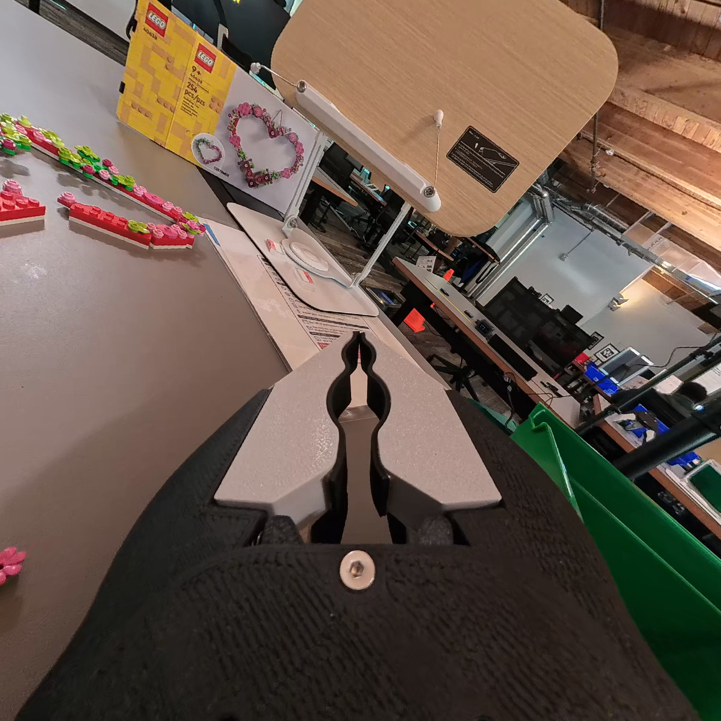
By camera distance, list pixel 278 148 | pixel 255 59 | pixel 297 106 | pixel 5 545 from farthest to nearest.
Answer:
pixel 255 59, pixel 278 148, pixel 297 106, pixel 5 545

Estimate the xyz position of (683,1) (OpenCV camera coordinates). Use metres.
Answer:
(2.803, -3.116, 2.627)

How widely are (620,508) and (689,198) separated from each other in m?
7.08

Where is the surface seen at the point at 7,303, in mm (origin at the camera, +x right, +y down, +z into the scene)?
(-177, -29, 152)

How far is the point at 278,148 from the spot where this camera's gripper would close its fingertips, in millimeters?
476

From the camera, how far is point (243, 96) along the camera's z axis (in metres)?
0.42

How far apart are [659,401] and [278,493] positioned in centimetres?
214.1

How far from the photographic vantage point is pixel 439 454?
0.07 metres

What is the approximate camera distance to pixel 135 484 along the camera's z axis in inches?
5.10

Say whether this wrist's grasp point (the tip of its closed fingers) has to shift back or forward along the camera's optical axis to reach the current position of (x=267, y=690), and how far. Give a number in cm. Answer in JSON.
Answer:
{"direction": "back", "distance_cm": 11.4}

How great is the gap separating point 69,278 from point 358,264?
3.84 metres

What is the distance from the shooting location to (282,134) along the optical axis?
1.533ft

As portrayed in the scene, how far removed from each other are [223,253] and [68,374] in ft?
0.68

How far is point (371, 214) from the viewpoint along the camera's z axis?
15.968ft

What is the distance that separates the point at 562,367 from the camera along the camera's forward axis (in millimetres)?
2915

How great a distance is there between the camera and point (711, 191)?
146.24 inches

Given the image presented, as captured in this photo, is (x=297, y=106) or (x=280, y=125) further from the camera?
(x=280, y=125)

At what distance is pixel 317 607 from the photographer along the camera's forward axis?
0.05m

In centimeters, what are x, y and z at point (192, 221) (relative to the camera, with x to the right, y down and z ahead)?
(-16.4, -13.6, 29.6)

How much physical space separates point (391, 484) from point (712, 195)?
6.00 meters

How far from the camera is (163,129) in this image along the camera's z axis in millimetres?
418

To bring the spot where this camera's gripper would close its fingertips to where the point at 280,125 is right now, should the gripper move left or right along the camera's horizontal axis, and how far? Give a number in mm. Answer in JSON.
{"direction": "left", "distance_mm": 121}

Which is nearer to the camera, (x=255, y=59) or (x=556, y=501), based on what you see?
(x=556, y=501)

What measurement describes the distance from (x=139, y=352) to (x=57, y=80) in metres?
0.47

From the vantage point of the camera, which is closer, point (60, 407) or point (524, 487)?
point (524, 487)

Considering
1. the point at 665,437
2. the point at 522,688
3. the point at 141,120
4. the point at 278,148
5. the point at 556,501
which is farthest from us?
the point at 278,148

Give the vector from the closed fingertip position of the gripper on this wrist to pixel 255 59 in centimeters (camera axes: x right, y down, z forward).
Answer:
(-154.9, -443.9, 432.7)
